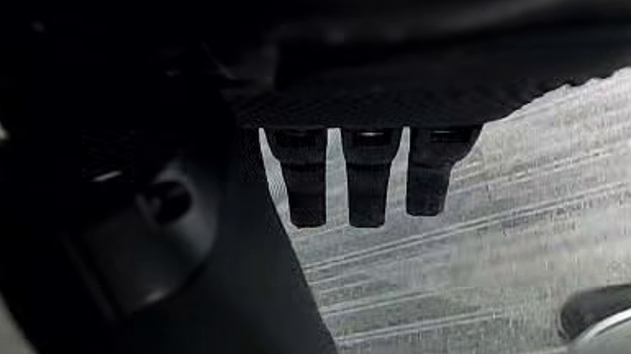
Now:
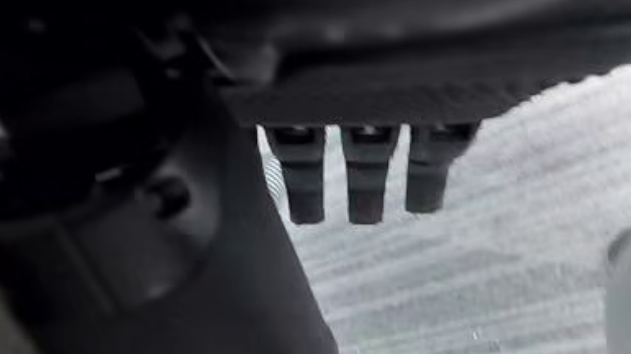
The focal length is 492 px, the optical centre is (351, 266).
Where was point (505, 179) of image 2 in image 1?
[466, 231]
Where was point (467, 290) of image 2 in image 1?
[422, 339]
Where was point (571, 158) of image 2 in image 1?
[530, 217]
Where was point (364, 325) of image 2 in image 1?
out of view
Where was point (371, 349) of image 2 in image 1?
out of view
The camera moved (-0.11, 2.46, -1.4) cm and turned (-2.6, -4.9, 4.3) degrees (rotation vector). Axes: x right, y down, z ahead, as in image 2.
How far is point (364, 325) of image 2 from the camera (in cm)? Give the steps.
Same point in image 1: out of view, so can't triangulate
Depth ≈ 74.9 cm
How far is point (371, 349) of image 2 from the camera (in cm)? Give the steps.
Same point in image 1: out of view, so can't triangulate
Depth ≈ 74.4 cm
